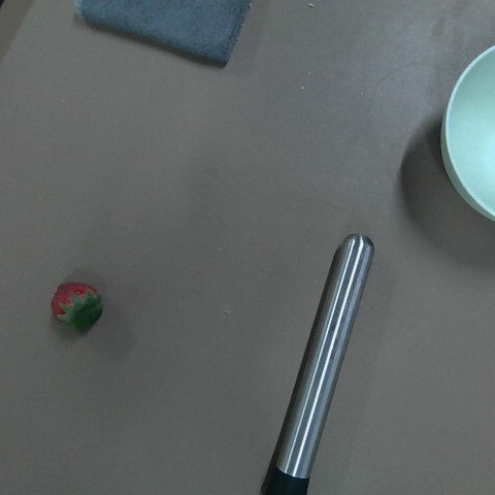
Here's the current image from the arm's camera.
The strawberry @ (76, 306) has a width of 3 cm.
The camera is separated from the strawberry @ (76, 306) by 32 cm.
